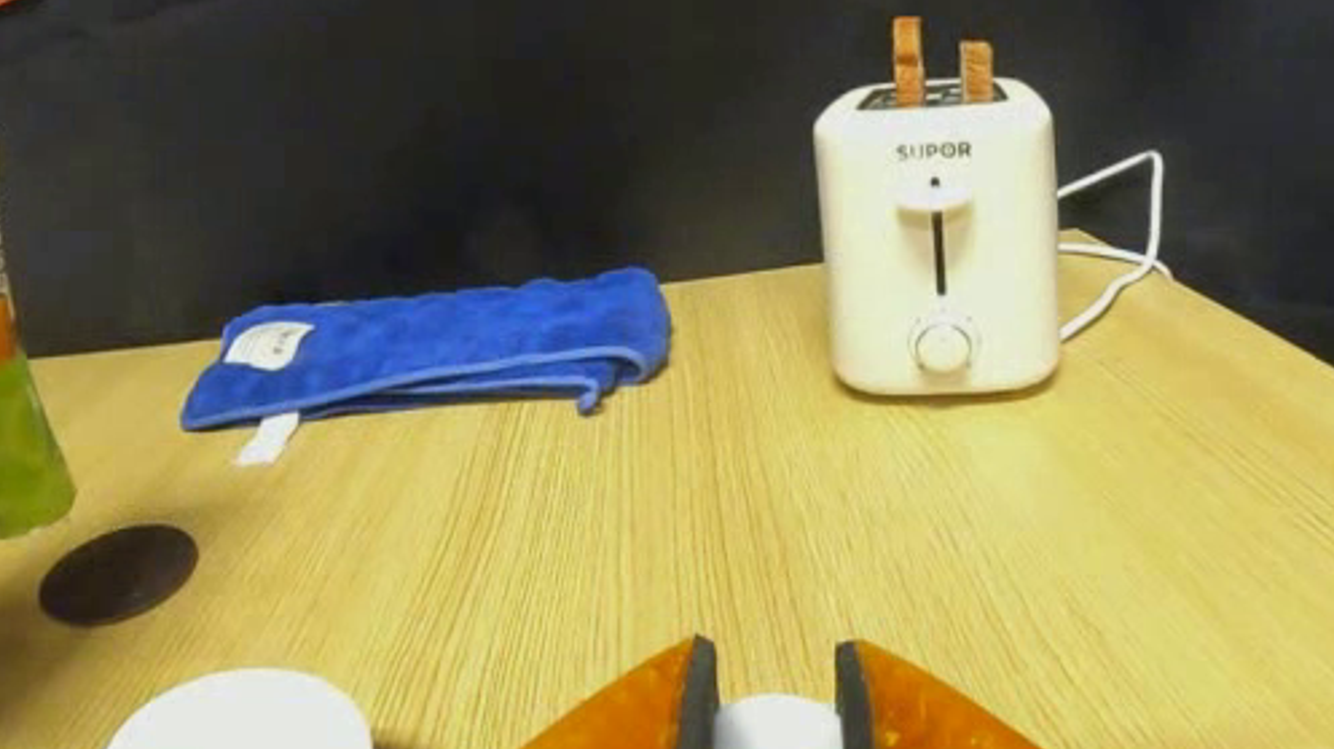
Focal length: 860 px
Prompt: Were the photo reflected across its vertical midline, where would the white toaster end up, right or left?
a) right
b) left
Response: b)

Prompt: Using a depth slice that isolates whichever of the white lid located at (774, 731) and the white toaster is nearer, would the slice exclude the white toaster?
a) no
b) yes
Response: b)

